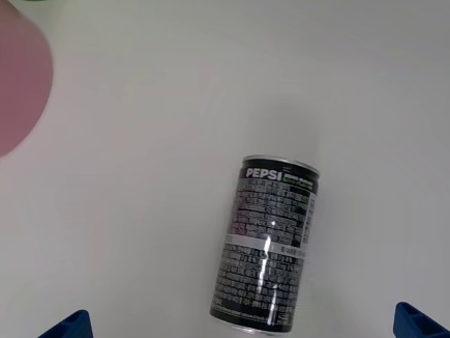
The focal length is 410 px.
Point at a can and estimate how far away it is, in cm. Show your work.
Pixel: (263, 257)
Opposite edges: (248, 331), (282, 158)
Apparent size = √((282 − 248)² + (331 − 158)²) = 176 px
True size ≈ 10.5 cm
Depth = focal length × true size ÷ apparent size = 410 × 10.5 ÷ 176 = 24.5 cm
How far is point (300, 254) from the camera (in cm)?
25.0
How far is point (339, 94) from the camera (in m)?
0.29
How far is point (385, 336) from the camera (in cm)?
26.0
